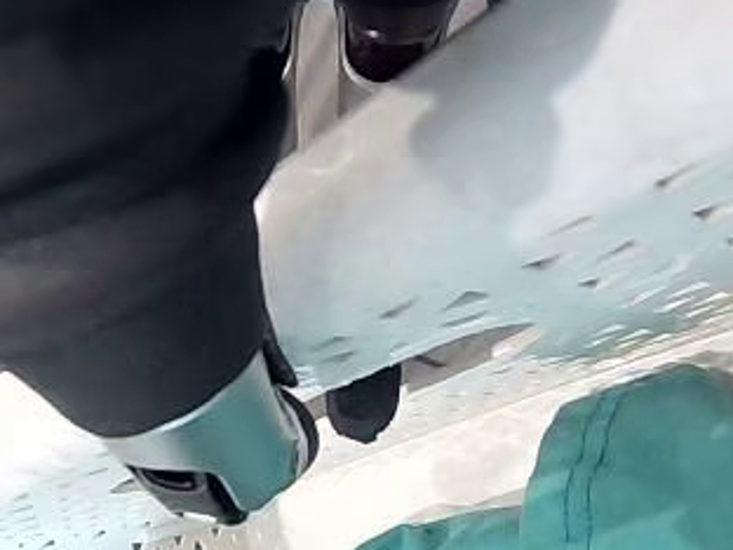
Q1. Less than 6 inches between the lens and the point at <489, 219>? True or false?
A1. true

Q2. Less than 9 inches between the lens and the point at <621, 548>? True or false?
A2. true

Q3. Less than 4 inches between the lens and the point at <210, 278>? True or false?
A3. true

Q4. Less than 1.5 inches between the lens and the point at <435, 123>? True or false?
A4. false

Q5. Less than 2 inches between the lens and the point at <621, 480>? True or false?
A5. false

